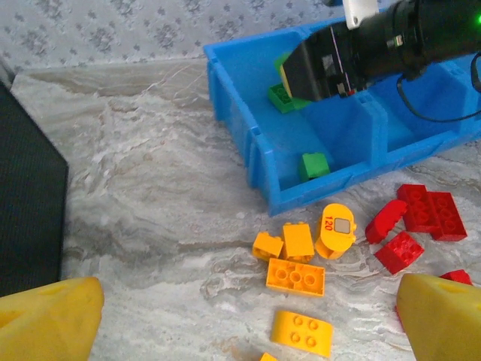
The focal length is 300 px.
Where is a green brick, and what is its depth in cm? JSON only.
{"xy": [313, 165], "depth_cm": 39.9}
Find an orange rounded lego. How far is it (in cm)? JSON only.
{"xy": [336, 227], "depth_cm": 35.5}
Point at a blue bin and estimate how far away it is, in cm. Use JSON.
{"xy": [368, 134], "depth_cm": 35.9}
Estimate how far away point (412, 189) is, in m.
0.40
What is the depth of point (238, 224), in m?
0.39
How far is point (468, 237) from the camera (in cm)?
38.8
